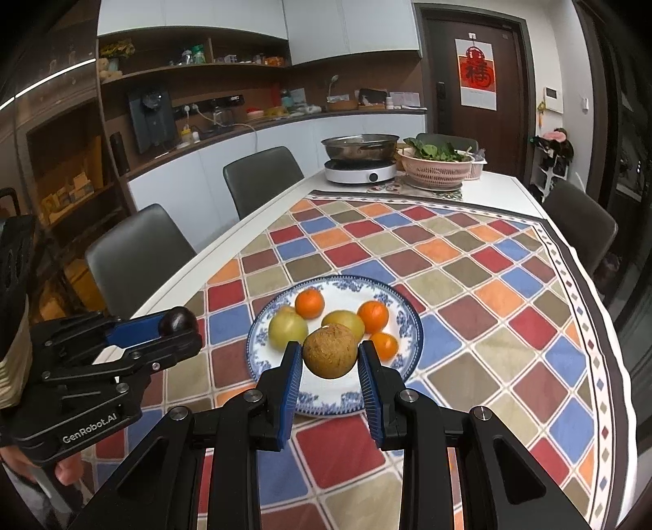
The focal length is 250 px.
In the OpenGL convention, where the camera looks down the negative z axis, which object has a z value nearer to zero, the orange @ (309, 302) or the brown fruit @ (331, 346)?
the brown fruit
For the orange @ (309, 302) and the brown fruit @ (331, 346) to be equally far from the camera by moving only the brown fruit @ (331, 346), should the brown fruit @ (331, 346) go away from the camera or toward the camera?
away from the camera
